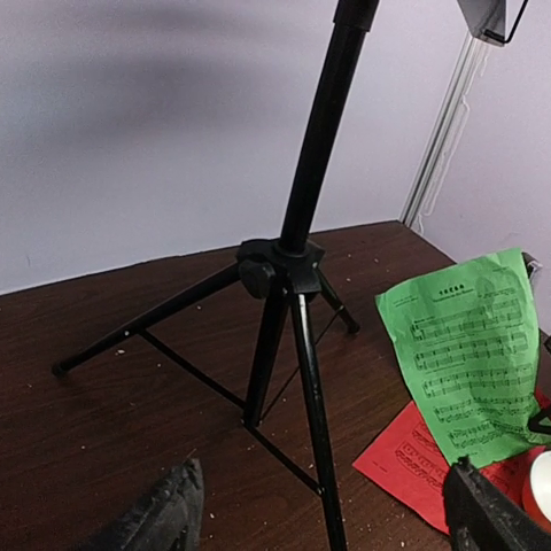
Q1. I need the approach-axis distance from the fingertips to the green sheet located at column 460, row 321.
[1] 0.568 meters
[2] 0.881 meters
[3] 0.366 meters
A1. 3

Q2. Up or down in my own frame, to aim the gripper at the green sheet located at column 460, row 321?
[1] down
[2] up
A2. 1

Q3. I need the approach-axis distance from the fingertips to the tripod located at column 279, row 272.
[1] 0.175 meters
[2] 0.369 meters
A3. 1

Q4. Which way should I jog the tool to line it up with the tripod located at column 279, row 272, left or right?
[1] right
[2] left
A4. 2

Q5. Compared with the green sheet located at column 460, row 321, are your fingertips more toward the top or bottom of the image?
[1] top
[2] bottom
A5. 2

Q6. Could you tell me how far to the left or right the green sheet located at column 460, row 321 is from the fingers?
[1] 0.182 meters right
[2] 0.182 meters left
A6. 1

